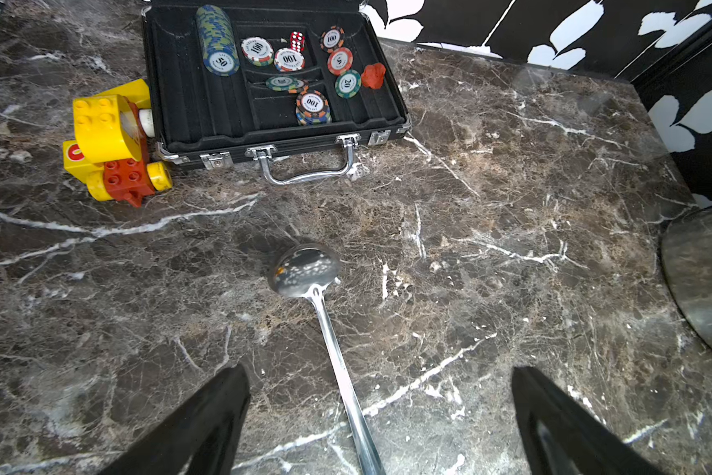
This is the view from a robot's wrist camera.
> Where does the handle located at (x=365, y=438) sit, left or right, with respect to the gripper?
left
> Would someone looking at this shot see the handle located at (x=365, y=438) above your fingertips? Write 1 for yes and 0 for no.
0
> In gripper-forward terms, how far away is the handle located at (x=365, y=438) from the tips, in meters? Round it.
0.08 m
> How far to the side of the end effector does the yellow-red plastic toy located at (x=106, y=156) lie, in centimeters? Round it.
left 24 cm
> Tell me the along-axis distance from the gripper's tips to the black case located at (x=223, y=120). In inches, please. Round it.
11 in
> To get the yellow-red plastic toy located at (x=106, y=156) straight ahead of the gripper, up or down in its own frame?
up
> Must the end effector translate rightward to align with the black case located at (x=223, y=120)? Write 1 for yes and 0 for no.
0
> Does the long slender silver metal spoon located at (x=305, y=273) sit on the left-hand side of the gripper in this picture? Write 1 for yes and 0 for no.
1
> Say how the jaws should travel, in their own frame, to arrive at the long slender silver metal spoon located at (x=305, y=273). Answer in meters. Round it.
left 0.07 m / down 0.07 m / forward 0.15 m
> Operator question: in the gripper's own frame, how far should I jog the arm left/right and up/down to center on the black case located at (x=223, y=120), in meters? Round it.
left 0.18 m / up 0.04 m
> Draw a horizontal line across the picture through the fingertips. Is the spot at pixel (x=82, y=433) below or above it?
below
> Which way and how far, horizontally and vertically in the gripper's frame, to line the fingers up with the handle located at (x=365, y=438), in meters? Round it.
left 0.01 m / down 0.20 m
